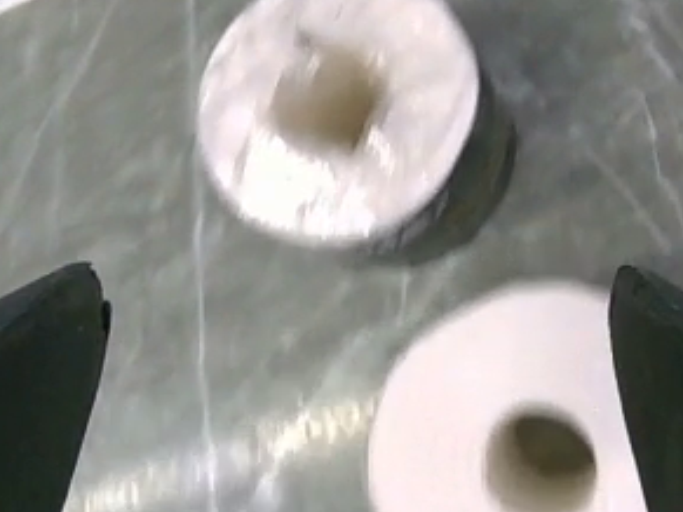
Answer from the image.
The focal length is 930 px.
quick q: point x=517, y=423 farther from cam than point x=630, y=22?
No.
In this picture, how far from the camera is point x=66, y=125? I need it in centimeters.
46.2
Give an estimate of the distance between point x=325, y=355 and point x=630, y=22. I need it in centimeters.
19.7
